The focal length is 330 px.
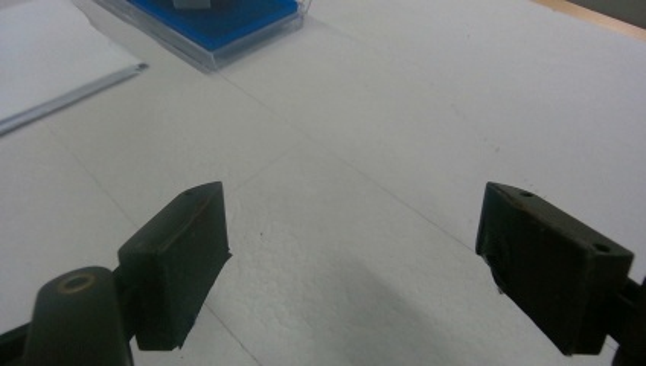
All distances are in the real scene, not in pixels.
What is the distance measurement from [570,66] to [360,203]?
0.22m

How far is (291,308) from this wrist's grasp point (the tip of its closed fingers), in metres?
0.05

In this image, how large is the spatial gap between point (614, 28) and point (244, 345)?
17.16 inches

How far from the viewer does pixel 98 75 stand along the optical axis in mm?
188

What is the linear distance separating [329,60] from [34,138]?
0.17m

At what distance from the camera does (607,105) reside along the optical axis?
22.7 cm

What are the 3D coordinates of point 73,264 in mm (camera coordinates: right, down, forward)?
(-98, 32, 129)

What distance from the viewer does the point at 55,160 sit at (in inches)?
6.18

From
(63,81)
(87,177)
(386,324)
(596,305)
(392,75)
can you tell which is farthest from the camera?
(392,75)

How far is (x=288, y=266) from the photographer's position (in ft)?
0.45

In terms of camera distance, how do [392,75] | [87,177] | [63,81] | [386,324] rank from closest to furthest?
[386,324]
[87,177]
[63,81]
[392,75]

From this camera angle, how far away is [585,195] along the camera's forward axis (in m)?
0.18

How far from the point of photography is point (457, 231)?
15.5cm

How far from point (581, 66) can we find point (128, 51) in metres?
0.33

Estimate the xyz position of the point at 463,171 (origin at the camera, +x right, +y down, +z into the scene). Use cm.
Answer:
(7.7, -0.7, 17.7)

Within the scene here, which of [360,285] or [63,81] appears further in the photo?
[63,81]

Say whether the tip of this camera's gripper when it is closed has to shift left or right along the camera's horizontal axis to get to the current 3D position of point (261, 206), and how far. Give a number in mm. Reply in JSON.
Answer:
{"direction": "left", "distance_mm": 37}

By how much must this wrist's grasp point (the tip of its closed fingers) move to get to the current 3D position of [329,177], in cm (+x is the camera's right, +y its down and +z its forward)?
(-0.5, -1.1, 5.4)

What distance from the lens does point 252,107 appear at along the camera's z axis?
19.2cm

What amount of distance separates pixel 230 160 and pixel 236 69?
77 millimetres

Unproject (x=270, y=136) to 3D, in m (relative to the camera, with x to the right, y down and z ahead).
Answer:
(-0.028, -0.026, 0.180)

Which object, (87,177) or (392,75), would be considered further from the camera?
(392,75)

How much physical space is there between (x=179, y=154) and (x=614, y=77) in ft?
1.02

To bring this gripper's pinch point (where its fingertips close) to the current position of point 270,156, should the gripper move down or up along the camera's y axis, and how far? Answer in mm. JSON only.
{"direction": "up", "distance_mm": 22}

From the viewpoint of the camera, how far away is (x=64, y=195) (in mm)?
147

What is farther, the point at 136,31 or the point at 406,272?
the point at 136,31

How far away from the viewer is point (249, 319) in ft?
0.40
